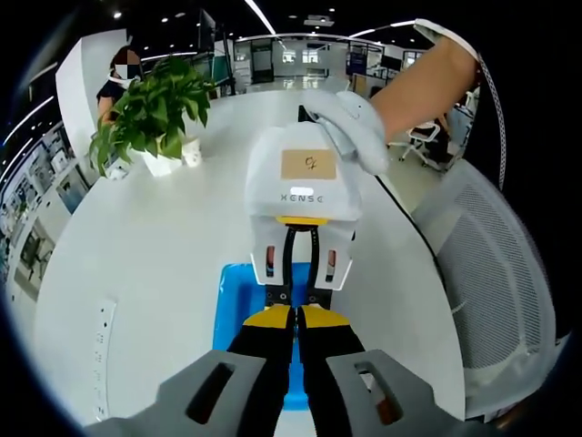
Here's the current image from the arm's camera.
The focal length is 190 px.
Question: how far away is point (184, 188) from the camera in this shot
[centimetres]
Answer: roughly 41.7 centimetres

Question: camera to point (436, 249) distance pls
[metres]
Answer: roughly 0.292 metres

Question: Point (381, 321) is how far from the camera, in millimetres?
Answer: roughly 212 millimetres

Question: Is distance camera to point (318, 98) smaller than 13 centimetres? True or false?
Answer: true

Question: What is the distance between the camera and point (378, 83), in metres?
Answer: roughly 3.573 metres

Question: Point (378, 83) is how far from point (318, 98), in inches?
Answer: roughly 206.8 inches

